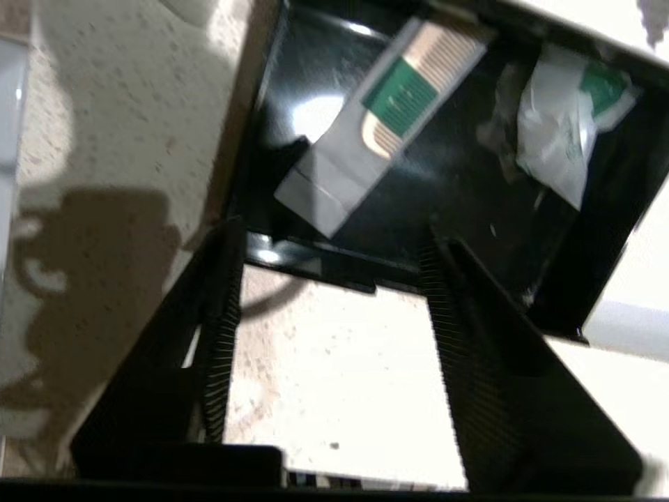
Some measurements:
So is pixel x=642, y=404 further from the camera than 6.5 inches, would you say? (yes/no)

yes

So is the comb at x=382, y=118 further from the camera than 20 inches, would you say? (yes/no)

no

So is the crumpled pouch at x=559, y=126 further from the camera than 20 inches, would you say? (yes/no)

no

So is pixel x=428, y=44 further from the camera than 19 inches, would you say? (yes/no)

no

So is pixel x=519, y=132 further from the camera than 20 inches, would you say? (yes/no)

no

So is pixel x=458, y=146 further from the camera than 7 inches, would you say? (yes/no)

yes

